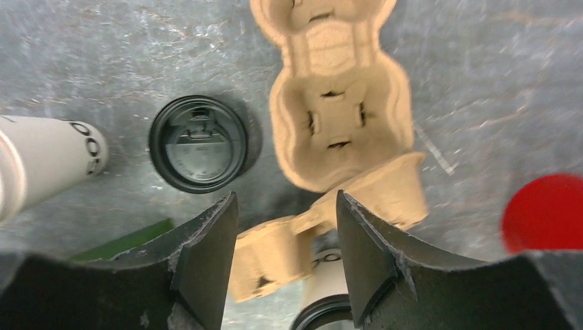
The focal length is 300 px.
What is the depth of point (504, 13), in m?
0.270
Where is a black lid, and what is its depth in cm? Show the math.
Pixel: (197, 130)
Edge pixels: (198, 95), (198, 193)
Size in the image = 193 - 95 = 98 px
Actual size ≈ 9.3 cm
Depth = focal length * actual size / size in the image = 300 * 9.3 / 98 = 28.5 cm
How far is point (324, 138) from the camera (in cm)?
26.8
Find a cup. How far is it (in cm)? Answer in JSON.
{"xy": [53, 149], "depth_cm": 23.9}
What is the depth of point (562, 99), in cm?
28.3
